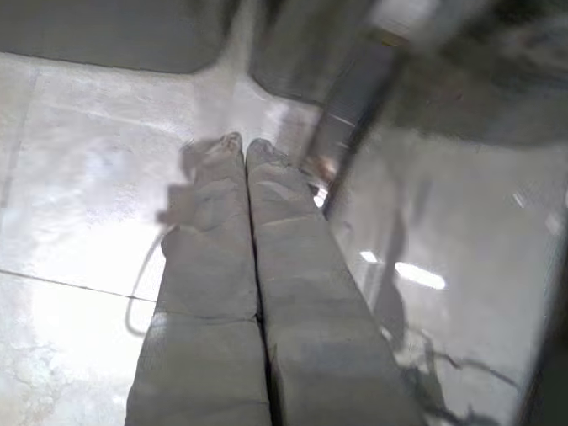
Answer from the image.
Query: Is it the case that the point at (276,45) is closer to the camera than the point at (31,181)?
Result: Yes.
Query: Is the camera closer to the point at (32,421) than to the point at (341,34)?
Result: No.
Query: Is the point at (162,55) farther from the camera than the point at (67,12), or is it the other way around?
Result: The point at (162,55).
Query: How far apart, point to point, are the point at (31,181) and the point at (316,66)?
Result: 50.4 cm.
